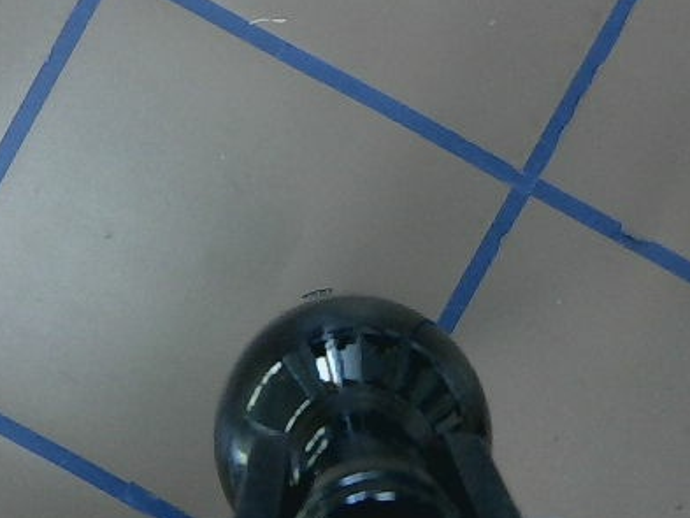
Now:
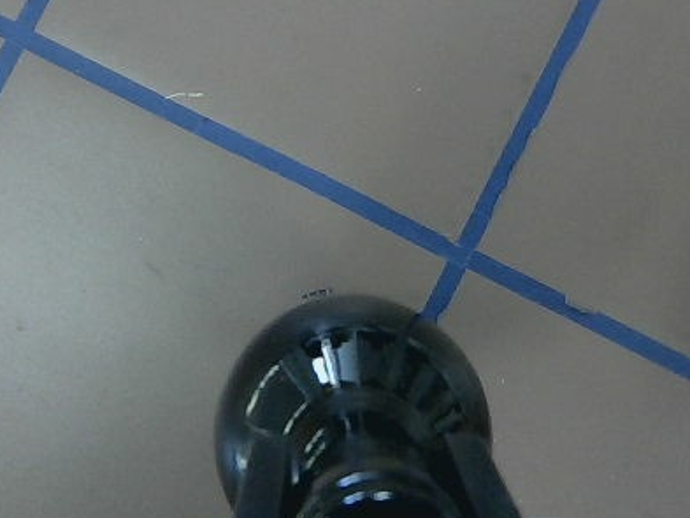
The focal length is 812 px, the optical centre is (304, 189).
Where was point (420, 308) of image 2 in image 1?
[484, 231]
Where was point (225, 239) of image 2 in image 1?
[303, 160]
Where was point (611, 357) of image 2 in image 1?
[663, 283]
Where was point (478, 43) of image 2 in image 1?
out of view
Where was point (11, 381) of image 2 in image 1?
[98, 285]
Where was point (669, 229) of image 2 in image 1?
out of view
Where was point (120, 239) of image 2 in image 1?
[203, 156]
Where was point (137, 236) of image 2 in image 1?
[220, 153]
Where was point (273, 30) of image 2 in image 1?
out of view
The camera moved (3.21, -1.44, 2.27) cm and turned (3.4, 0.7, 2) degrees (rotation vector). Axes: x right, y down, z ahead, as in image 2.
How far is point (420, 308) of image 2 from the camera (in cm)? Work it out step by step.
In image 1: (484, 231)
Lens distortion: small
With the camera's turn undone = (484, 231) rotated by (-3.4, -0.7, -2) degrees = (477, 273)
Disparity in x = 477 − 420 = 57 px
Pixels from centre = 477 − 304 = 173 px
Depth = (focal length × move right − pixels from centre × move ahead) ÷ disparity = (812 × 3.21 − 173 × 2.27) ÷ 57 = (2606.52 − 392.71) ÷ 57 = 2213.81 ÷ 57 = 38.8 cm
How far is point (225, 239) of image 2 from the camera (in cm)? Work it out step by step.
In image 1: (303, 160)
Lens distortion: small
With the camera's turn undone = (303, 160) rotated by (-3.4, -0.7, -2) degrees = (293, 208)
Disparity in x = 293 − 225 = 68 px
Pixels from centre = 293 − 304 = -11 px
Depth = (focal length × move right − pixels from centre × move ahead) ÷ disparity = (812 × 3.21 − (-11) × 2.27) ÷ 68 = (2606.52 − (-24.97)) ÷ 68 = 2631.49 ÷ 68 = 38.7 cm
